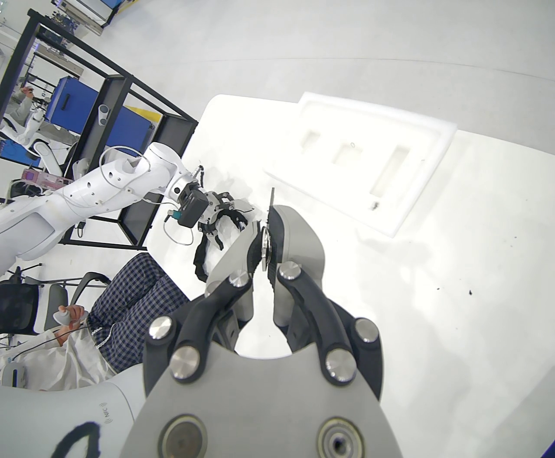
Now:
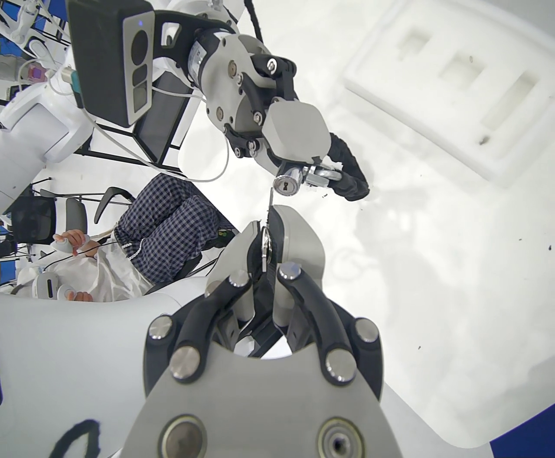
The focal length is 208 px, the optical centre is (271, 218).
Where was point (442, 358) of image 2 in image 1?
[399, 429]
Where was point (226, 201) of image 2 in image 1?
[185, 279]
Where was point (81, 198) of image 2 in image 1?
[65, 284]
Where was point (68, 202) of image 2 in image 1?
[52, 288]
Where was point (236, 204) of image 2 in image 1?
[194, 282]
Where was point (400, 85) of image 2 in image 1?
[306, 172]
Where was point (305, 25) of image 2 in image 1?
[240, 134]
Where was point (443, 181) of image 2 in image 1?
[356, 243]
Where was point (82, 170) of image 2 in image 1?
[72, 255]
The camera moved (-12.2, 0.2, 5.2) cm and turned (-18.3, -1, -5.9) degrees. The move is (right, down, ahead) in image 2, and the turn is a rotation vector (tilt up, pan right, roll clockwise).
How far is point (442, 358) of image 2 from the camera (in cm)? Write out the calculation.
Same point in image 1: (399, 429)
Lens distortion: too large to triangulate
Estimated depth ≈ 34.0 cm
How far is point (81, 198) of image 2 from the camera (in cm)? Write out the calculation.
Same point in image 1: (65, 284)
Lens distortion: too large to triangulate
Estimated depth ≈ 181.6 cm
